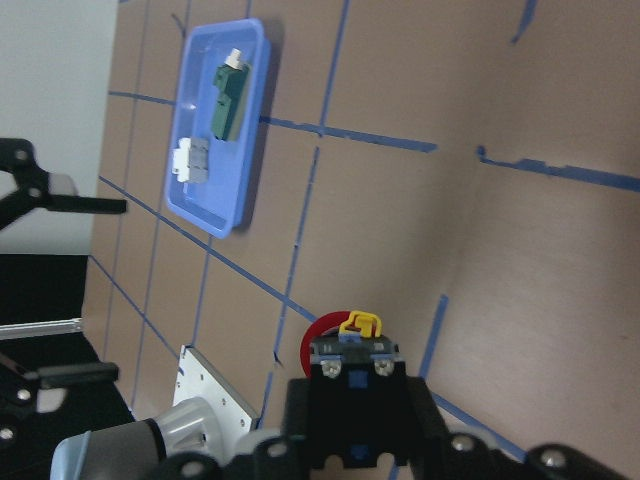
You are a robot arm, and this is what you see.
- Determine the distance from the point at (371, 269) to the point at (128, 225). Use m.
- About 0.803 metres.
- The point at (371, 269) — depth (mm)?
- About 532 millimetres.
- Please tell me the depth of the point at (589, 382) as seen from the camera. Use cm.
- About 36.0 centimetres.
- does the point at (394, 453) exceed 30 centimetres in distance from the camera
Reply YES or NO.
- NO.
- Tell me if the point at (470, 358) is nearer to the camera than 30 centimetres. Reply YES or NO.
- NO.
